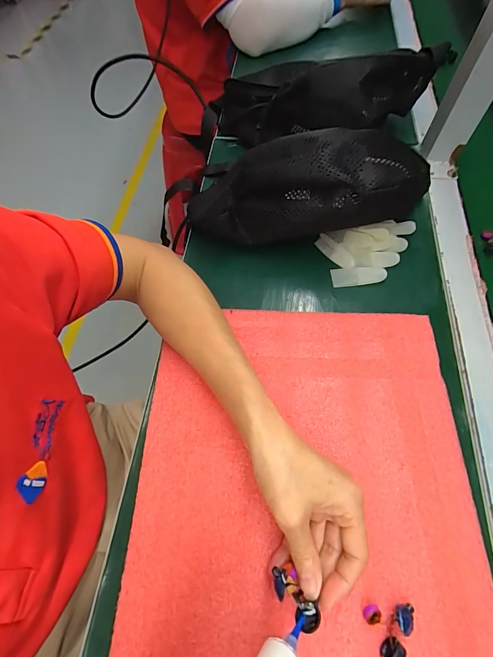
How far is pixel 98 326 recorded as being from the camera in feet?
2.276

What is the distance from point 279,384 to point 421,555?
16.6 centimetres

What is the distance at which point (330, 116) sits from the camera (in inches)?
16.32

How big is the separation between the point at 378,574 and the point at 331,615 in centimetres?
4.4

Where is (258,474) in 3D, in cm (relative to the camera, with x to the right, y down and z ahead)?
(0.8, 9.8, 22.4)

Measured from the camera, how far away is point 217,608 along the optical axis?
23.7 cm

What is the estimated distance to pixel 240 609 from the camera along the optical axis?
236 millimetres

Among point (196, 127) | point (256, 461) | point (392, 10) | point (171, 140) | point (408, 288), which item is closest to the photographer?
point (256, 461)

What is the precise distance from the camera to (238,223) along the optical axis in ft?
1.215

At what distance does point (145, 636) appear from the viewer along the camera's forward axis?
0.231 metres

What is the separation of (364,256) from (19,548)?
40.1cm

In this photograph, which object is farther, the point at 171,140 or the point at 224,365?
the point at 171,140

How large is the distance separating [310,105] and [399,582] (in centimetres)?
50.1

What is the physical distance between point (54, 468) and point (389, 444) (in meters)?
0.271

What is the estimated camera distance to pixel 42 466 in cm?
24.1

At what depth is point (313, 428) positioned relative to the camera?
29.3 centimetres

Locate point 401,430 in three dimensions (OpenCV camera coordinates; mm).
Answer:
(134, 88, 289)

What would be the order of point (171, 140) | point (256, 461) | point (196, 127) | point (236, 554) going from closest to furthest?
point (256, 461) → point (236, 554) → point (196, 127) → point (171, 140)

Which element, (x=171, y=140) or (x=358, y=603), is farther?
(x=171, y=140)

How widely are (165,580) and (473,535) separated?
0.232m

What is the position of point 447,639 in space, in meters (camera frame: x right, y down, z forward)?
(0.135, 0.209, 0.225)

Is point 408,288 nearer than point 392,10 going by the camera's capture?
Yes

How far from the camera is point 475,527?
9.99 inches
